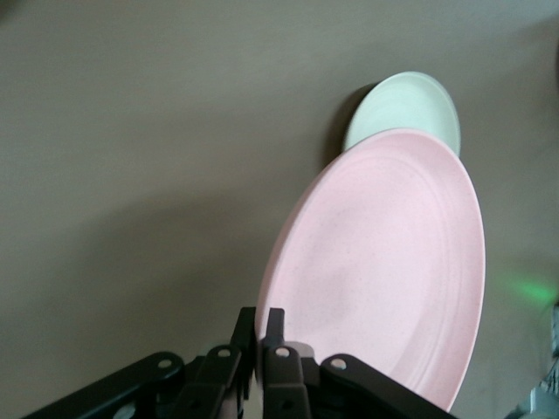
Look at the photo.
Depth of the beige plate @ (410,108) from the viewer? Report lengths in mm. Roughly 427 mm from the viewpoint.
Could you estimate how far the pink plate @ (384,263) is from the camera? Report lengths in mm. It's 202 mm away.
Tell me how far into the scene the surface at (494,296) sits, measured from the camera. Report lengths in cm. The camera is 62.8 cm from the surface at (494,296).
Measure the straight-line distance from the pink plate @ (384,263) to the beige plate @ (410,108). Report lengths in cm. Close to 29.5 cm.
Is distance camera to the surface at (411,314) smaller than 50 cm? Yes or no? Yes.
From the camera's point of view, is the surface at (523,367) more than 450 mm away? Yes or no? Yes.
